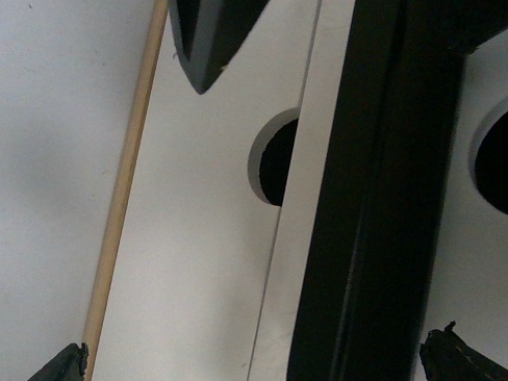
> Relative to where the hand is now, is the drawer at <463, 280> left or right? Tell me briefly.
With respect to the fingers, the drawer at <463, 280> is located on the right.
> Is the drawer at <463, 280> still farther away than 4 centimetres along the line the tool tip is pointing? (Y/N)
N
